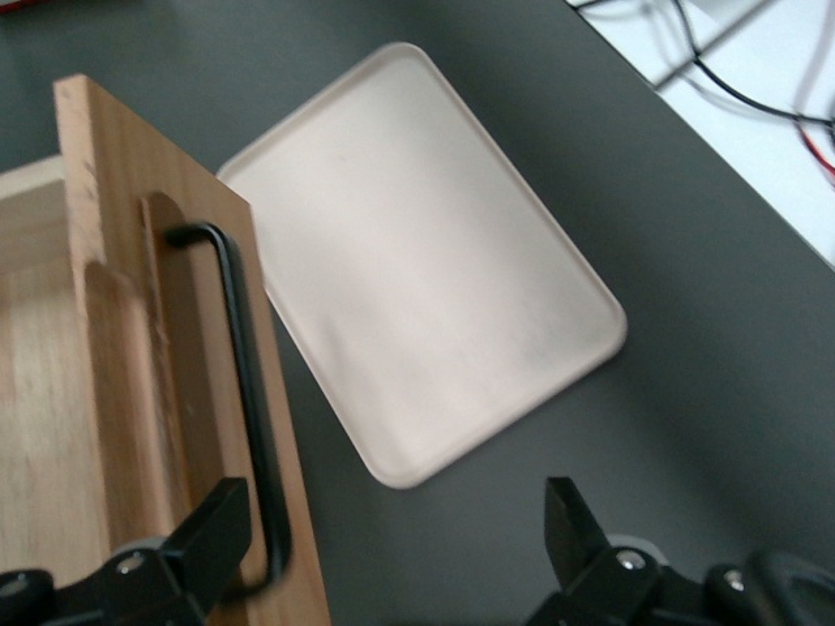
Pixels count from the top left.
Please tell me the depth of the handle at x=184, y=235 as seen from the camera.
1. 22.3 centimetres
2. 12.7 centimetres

1.

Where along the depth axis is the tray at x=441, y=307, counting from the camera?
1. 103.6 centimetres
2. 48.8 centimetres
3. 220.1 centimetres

2.

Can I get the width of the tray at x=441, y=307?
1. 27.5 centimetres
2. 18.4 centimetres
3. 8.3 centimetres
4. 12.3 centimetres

1.

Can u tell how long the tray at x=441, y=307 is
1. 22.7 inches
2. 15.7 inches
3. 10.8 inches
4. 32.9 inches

2.

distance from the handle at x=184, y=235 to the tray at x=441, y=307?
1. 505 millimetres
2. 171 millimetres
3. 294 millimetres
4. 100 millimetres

3.

